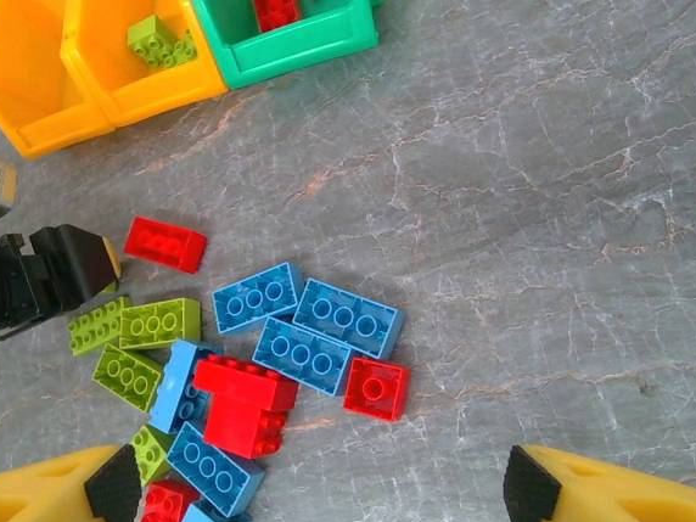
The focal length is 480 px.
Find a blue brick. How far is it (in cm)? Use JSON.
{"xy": [269, 292], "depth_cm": 32.6}
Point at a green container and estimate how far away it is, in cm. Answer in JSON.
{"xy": [334, 29], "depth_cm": 32.3}
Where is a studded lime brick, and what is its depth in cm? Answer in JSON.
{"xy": [132, 376], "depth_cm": 37.1}
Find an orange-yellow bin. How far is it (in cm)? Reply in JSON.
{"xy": [132, 91], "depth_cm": 39.0}
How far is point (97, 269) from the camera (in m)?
0.360
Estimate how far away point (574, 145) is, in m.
0.282
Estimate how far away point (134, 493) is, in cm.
9.3
